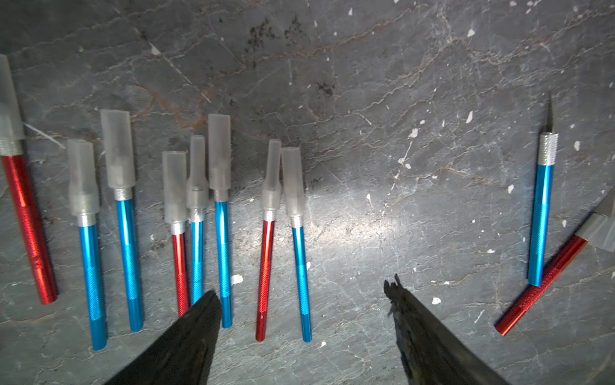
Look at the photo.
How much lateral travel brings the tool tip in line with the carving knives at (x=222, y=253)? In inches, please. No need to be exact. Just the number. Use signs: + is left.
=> 2
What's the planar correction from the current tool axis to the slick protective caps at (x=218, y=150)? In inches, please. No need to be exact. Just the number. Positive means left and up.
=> 2, 2
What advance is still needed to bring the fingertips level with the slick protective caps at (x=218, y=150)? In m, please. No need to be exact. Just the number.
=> 0.06
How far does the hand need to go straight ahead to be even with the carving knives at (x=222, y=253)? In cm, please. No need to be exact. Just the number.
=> 4
